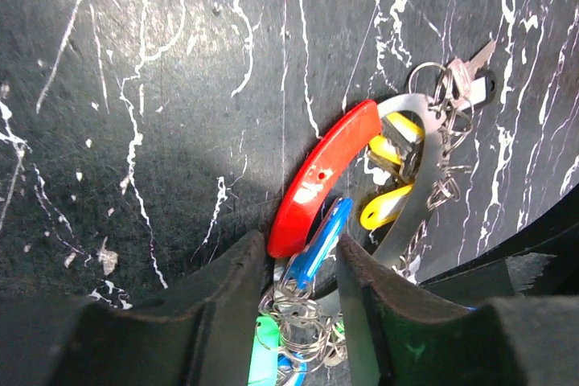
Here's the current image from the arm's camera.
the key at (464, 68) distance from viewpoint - 19.6 centimeters
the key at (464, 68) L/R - Right
